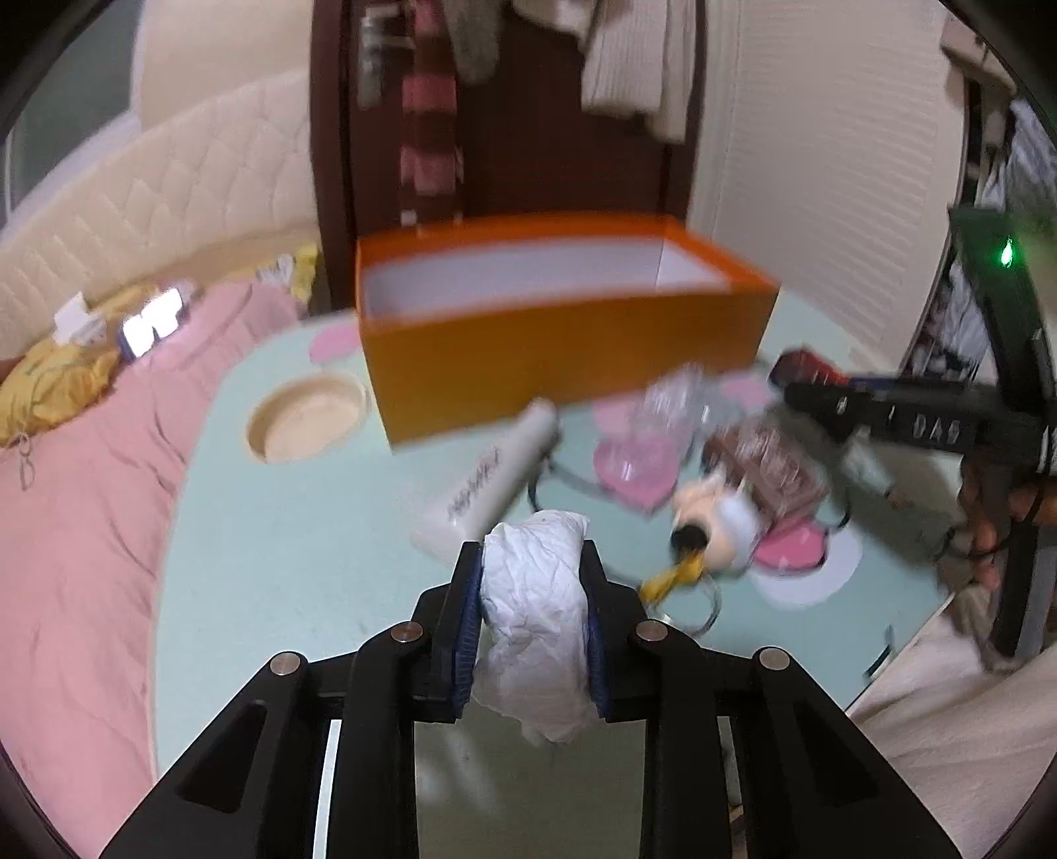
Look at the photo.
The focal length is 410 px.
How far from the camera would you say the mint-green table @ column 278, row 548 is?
Somewhere near 14.8 centimeters.
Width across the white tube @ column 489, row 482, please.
Probably around 2.3 centimeters.
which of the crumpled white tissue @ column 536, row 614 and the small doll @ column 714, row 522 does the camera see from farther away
That's the small doll.
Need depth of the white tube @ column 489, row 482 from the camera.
Roughly 16.0 centimeters from the viewpoint.
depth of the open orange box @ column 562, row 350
18.0 centimeters from the camera.
